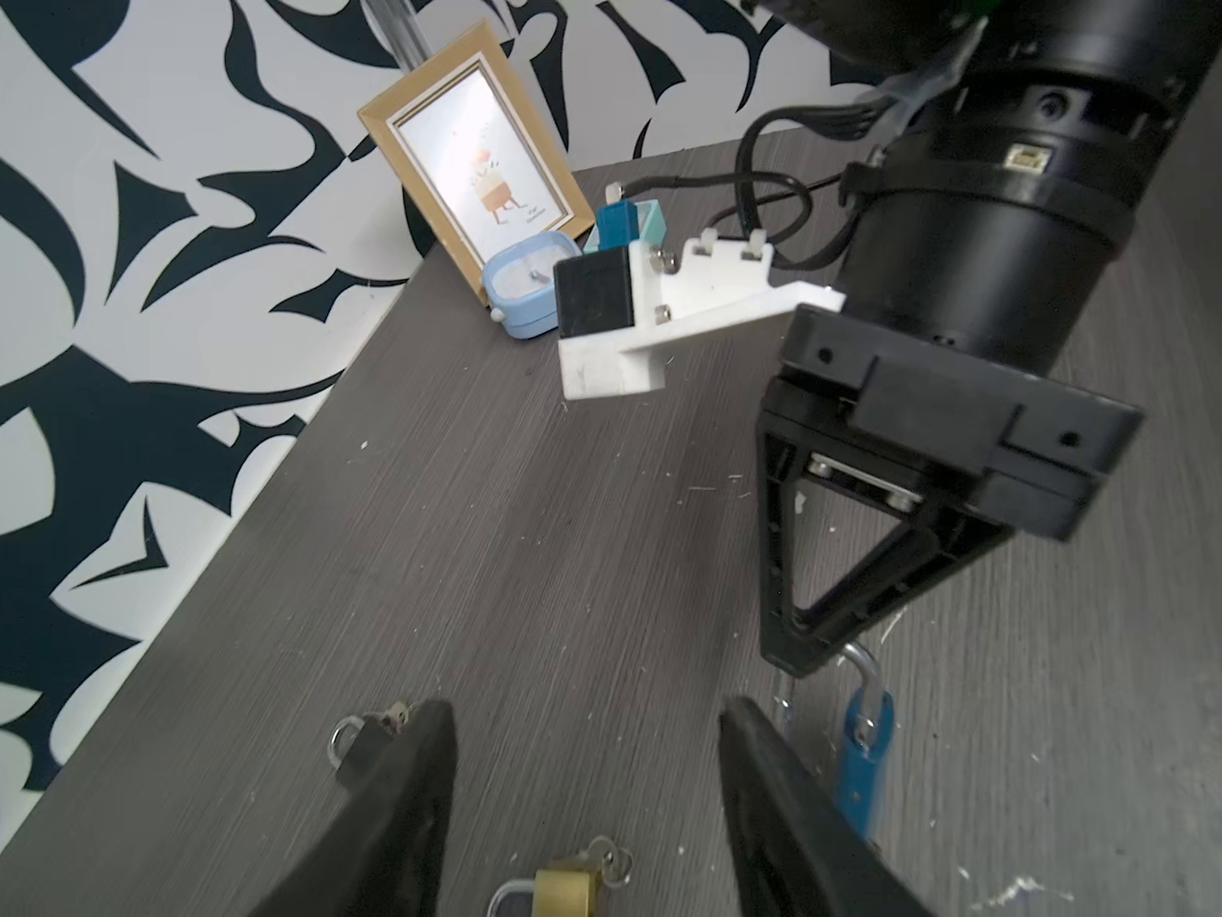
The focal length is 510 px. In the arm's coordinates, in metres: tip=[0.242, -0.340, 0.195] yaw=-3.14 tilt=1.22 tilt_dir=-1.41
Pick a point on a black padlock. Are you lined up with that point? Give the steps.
Black padlock: at (353, 759)
Spot straight below the gripper: (752, 838)
Error right in the image ~ -0.219 m
Error up in the image ~ 0.044 m
Image right, in the arm's axes = (cos(yaw), sin(yaw)) = (cos(-3.14), sin(-3.14)) = (-1.000, -0.002)
Image up, in the arm's axes = (-sin(yaw), cos(yaw)) = (0.002, -1.000)
Move = error right * image right + error up * image up = -0.219 * (-1.000, -0.002) + 0.044 * (0.002, -1.000) = (0.219, -0.044) m
Target = tip + move = (0.242, -0.340) + (0.219, -0.044) = (0.461, -0.384) m
Length of the move = sqrt(0.219**2 + (-0.044)**2) = 0.223 m
Lined up (within 0.02 m)? 0.223 >= 0.02, so no
